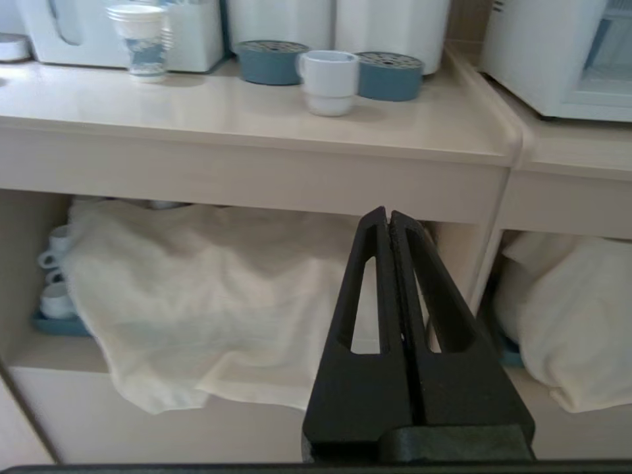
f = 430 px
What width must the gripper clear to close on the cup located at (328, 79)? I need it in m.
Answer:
Approximately 0.075 m.
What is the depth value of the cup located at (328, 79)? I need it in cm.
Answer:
Roughly 56.0 cm.
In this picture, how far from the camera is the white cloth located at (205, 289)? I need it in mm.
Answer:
It's roughly 790 mm from the lens.
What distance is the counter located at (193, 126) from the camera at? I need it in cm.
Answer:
The depth is 53.1 cm.
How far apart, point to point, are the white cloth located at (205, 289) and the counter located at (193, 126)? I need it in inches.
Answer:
It comes to 14.0 in.
